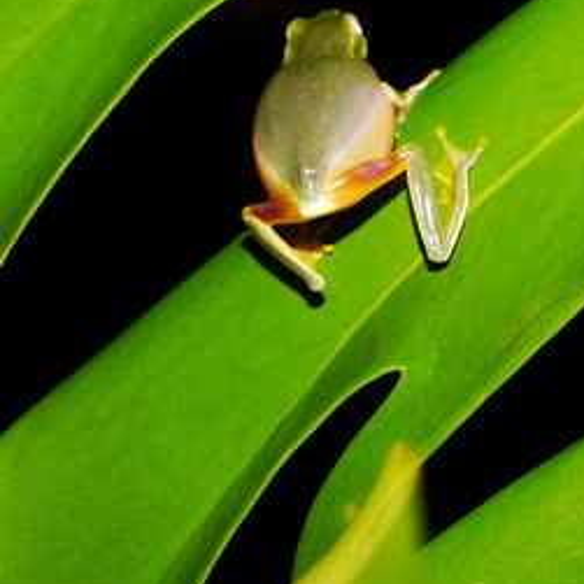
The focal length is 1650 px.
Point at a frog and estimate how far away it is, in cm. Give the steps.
Location: (343, 145)
Edges: (287, 29), (431, 261)
Size in the image = sqrt((431 - 287)^2 + (261 - 29)^2) = 273 px
Real size: about 5.0 cm
Depth = focal length * real size / size in the image = 1650 * 5.0 / 273 = 30.2 cm
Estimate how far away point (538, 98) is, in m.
0.279
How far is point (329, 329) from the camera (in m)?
0.280
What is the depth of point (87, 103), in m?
0.267
